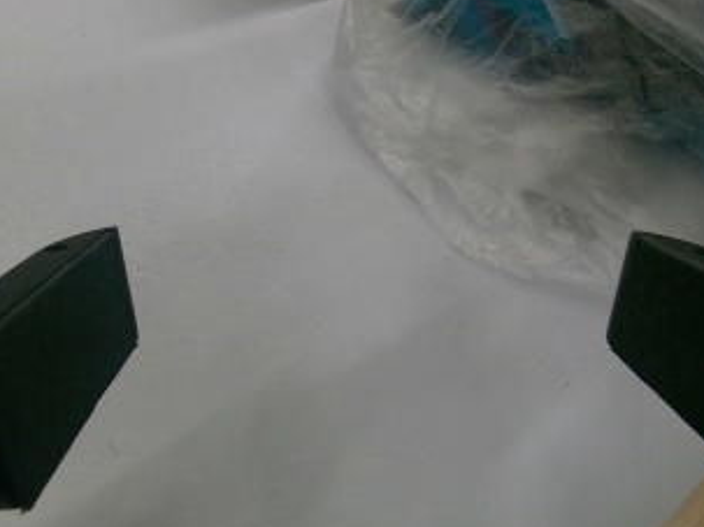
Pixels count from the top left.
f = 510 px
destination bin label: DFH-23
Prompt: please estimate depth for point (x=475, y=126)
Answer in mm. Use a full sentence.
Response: The camera depth at point (x=475, y=126) is 211 millimeters.

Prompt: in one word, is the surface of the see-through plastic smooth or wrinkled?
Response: wrinkled

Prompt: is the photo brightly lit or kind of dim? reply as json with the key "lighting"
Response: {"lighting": "dim"}

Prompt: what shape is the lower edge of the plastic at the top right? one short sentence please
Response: it's an uneven, rounded curve.

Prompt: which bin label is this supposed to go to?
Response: bin DFH-23

